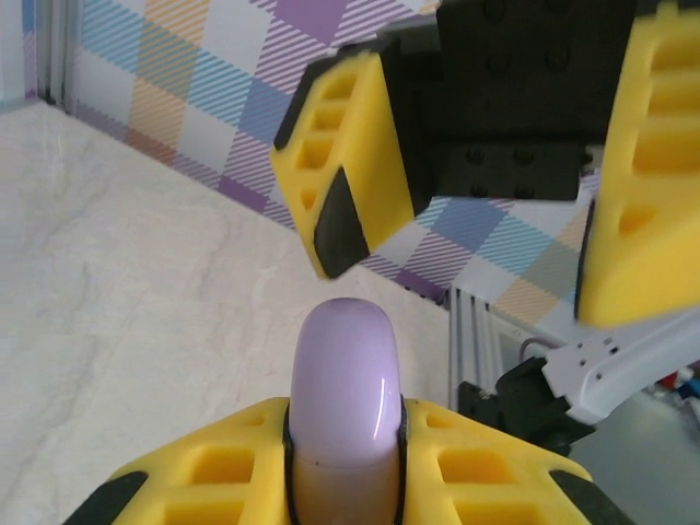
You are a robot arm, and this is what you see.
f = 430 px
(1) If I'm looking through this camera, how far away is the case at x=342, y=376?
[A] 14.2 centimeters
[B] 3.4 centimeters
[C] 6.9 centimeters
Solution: [C] 6.9 centimeters
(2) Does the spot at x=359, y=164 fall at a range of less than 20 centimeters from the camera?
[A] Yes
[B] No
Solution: [A] Yes
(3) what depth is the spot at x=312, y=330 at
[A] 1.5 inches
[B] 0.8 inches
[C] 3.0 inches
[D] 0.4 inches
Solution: [C] 3.0 inches
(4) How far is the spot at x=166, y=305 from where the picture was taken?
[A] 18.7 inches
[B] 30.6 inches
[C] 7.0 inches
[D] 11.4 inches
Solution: [A] 18.7 inches
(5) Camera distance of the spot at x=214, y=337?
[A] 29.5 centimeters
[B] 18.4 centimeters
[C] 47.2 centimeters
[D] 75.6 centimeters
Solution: [C] 47.2 centimeters
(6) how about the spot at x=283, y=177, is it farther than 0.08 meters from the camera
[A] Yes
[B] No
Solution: [A] Yes
